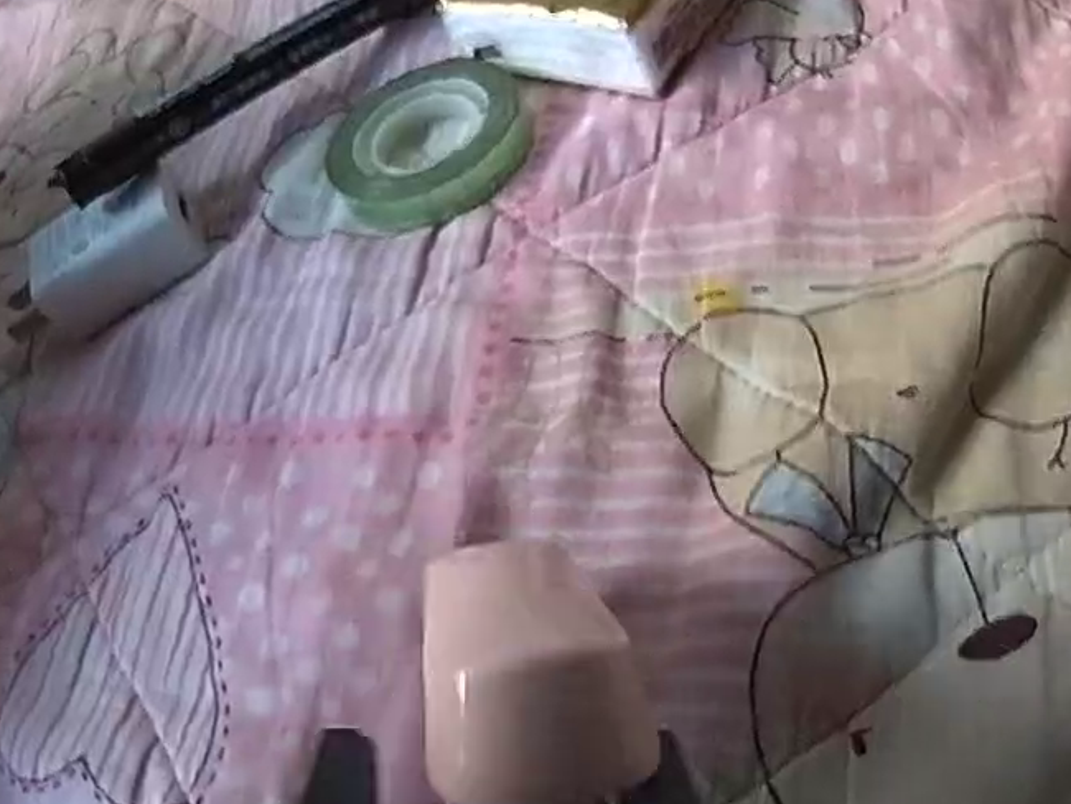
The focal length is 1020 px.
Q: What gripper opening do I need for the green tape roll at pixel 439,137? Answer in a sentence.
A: I'd put it at 0.045 m.
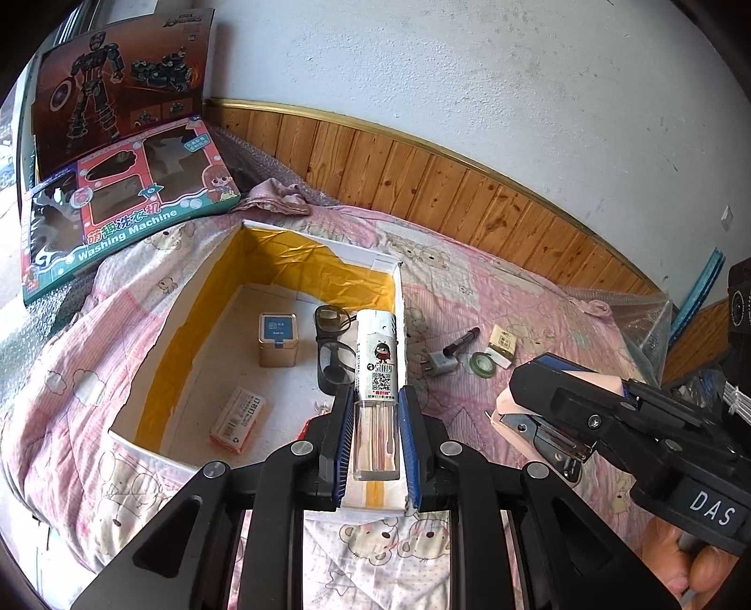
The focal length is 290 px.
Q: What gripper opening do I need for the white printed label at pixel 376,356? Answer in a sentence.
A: I'd put it at 0.018 m.
